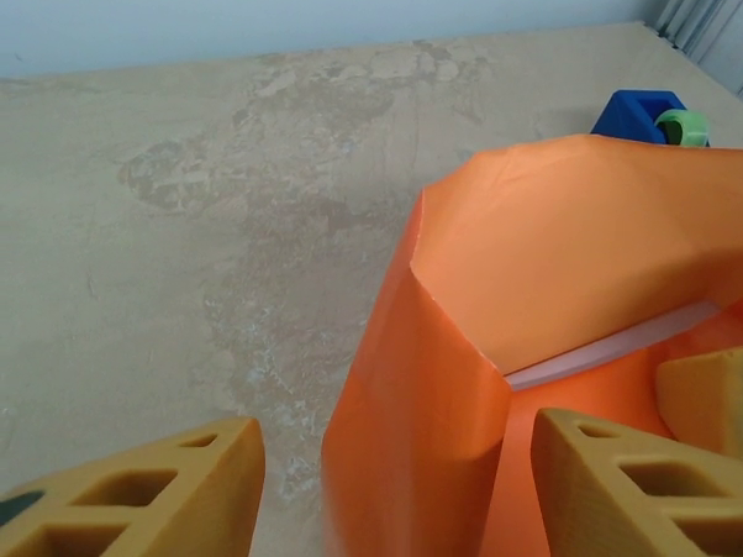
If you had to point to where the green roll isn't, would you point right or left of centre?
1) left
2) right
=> 1
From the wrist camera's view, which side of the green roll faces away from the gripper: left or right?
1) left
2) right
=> 2
